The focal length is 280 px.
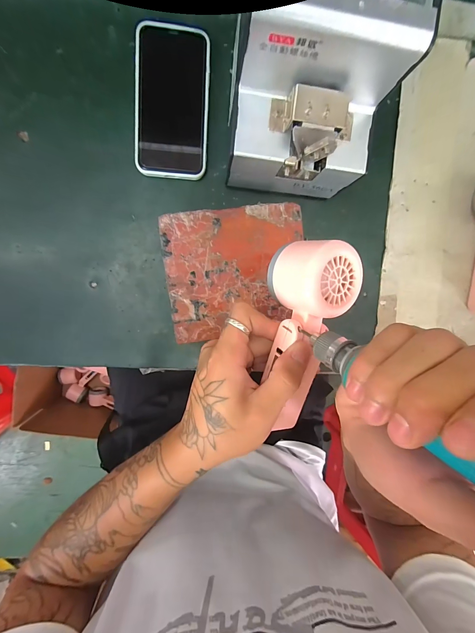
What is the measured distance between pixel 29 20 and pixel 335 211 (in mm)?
372

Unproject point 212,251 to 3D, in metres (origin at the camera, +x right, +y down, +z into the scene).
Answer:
(-0.026, -0.066, 0.290)

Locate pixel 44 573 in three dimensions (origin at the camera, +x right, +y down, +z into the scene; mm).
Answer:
(-180, 241, 265)

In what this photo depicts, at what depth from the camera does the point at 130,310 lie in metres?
0.34

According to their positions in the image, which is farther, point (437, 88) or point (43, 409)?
point (43, 409)

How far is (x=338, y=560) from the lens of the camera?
0.26 meters

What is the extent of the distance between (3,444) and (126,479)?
1105 millimetres

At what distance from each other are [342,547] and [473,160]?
47.1 cm

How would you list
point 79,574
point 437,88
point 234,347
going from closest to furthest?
point 234,347
point 79,574
point 437,88

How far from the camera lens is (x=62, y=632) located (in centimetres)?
23.0

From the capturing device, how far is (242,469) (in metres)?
0.38

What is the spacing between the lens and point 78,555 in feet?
0.88

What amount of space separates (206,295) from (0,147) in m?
0.26

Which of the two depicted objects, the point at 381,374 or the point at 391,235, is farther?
the point at 391,235

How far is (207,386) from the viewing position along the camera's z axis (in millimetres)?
219

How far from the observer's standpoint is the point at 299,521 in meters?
0.30

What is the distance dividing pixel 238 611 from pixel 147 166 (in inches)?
15.97

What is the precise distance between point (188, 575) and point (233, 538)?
54mm

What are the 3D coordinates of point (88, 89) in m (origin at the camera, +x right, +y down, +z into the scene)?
(-0.157, -0.239, 0.298)

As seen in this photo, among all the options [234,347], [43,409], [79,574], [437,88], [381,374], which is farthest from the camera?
[43,409]

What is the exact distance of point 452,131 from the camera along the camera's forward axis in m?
0.35

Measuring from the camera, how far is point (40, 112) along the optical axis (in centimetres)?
29.5

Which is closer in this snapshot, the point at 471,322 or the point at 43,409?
the point at 471,322
